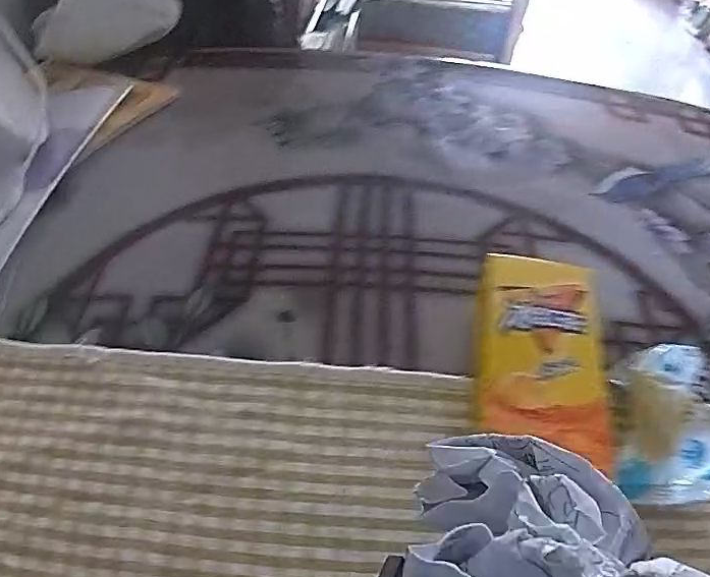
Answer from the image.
> I need to know which of the yellow drink box at [537, 357] and the patterned grey rug at [426, 215] is farther from the camera.
[1] the patterned grey rug
[2] the yellow drink box
1
> In terms of distance from the camera, does the blue-white wrapper at [670, 438] exceed the point at [119, 223]?
[1] No
[2] Yes
1
> Tell me how far into the scene the striped mat at [120, 511] sits, measured from the camera.
[1] 10in
[2] 20in
1
> please estimate depth for the point at [76, 510]
[1] 10in
[2] 2in
[3] 21in
[4] 5in
1
> Which is at a greater distance from the camera, the point at [411, 386] or the point at [523, 51]?
[1] the point at [523, 51]
[2] the point at [411, 386]
1
